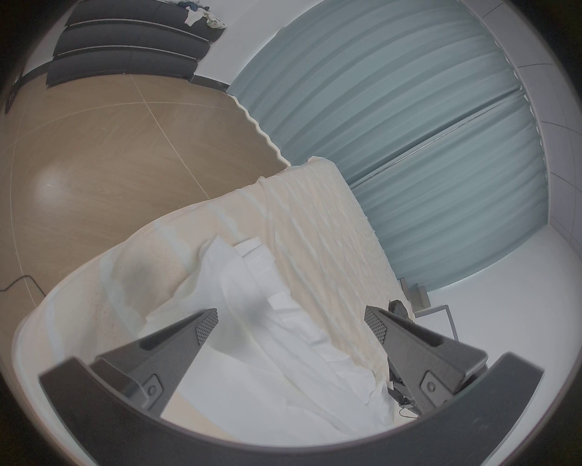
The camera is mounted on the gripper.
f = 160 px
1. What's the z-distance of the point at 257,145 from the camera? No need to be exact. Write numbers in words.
Fifty inches
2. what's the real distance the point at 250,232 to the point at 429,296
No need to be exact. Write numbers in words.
Ninety-four inches
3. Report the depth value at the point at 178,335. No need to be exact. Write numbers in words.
Two inches
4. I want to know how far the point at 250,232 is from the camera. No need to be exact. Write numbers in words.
Nine inches
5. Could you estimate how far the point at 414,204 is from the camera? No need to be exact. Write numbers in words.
Forty-eight inches
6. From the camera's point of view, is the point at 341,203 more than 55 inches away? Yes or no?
No
